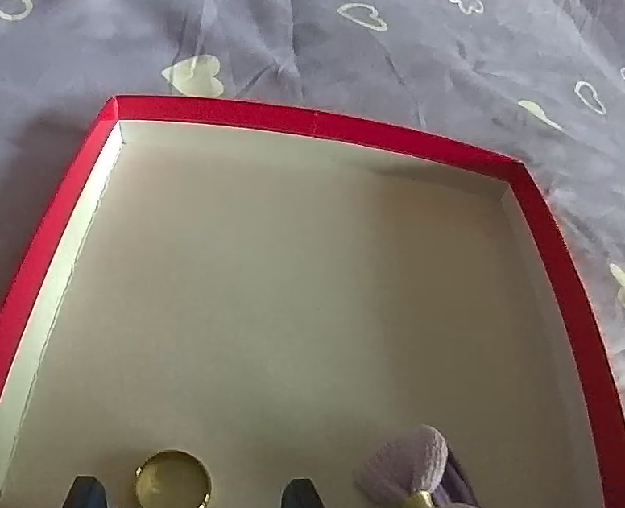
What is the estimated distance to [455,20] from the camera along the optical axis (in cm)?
39.2

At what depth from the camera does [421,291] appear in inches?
8.03

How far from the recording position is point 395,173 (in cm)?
25.0

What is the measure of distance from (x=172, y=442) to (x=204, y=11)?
0.925 ft

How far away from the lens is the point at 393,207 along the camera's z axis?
235 mm

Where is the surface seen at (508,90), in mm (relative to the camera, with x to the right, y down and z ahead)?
(154, -130, 349)

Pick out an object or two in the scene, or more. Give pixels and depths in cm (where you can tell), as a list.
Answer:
- purple bow hair tie [429, 499]
- gold ring [171, 486]
- red-rimmed tray [23, 318]: 13.7 cm

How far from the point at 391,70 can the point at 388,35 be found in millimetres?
44

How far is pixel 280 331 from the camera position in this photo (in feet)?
0.574

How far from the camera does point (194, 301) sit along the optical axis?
0.176 meters

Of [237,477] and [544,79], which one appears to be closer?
[237,477]

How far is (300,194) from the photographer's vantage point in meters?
0.226

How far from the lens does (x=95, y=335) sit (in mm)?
157

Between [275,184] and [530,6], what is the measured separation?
0.396m

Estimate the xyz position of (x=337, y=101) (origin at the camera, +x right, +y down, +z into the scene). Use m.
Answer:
(0.018, -0.090, 0.286)

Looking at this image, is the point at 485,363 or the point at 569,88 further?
the point at 569,88

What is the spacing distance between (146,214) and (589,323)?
18.9 cm
